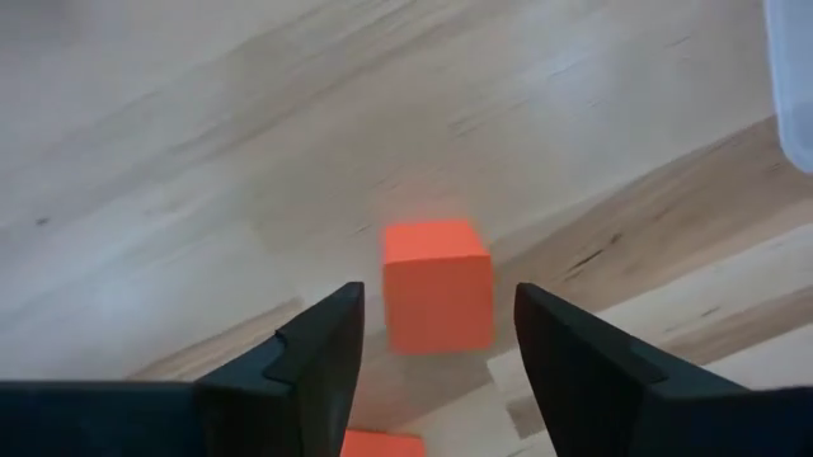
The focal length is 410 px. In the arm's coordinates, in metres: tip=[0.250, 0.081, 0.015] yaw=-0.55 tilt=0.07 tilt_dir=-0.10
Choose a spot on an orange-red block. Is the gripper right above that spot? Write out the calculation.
Orange-red block: pixel (438, 286)
Spot straight below the gripper: (445, 297)
Offset right in the image ~ -0.002 m
Offset up in the image ~ 0.003 m
Image right, in the arm's axes = (cos(yaw), sin(yaw)) = (cos(-0.55), sin(-0.55)) = (0.853, -0.523)
Image up, in the arm's axes = (-sin(yaw), cos(yaw)) = (0.523, 0.853)
Move = offset right * image right + offset up * image up = -0.002 * (0.853, -0.523) + 0.003 * (0.523, 0.853) = (0.000, 0.004) m
New position = tip + move = (0.250, 0.081) + (0.000, 0.004) = (0.250, 0.085) m
Length of the move = sqrt(0.000**2 + 0.004**2) = 0.004 m
Lined up (within 0.02 m)? 0.004 < 0.02, so yes
